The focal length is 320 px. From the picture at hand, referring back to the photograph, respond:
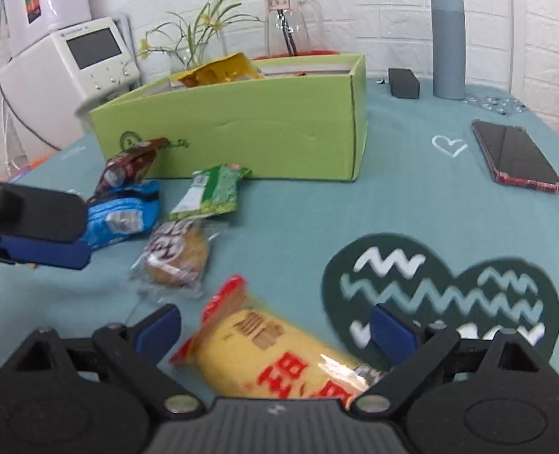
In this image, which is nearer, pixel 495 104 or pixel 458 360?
pixel 458 360

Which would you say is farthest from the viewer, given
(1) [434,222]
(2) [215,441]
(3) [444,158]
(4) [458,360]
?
(3) [444,158]

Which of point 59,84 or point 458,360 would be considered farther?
point 59,84

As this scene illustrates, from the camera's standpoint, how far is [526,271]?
0.16 meters

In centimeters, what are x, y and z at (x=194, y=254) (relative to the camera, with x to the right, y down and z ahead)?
(-5.0, 1.6, 18.9)

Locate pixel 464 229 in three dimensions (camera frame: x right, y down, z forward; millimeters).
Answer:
(129, 2, 201)

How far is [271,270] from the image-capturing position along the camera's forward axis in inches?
7.80

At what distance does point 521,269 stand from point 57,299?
1.050ft

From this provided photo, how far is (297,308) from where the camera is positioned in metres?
0.17

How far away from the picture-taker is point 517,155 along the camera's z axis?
0.27 meters

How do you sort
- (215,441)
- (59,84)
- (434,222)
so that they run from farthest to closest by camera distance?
(59,84) > (434,222) > (215,441)

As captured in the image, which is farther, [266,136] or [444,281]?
[266,136]

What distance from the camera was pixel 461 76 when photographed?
0.45 metres

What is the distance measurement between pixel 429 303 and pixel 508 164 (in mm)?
196

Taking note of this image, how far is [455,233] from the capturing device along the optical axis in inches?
7.90

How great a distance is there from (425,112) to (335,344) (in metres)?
0.39

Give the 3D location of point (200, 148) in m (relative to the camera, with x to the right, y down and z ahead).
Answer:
(-0.073, -0.073, 0.292)

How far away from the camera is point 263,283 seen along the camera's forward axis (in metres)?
0.19

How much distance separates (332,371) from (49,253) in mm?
167

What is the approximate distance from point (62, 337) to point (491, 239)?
29.2cm

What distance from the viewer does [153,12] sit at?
69.1 centimetres

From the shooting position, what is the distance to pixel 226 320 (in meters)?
0.14

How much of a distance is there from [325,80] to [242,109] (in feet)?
0.24
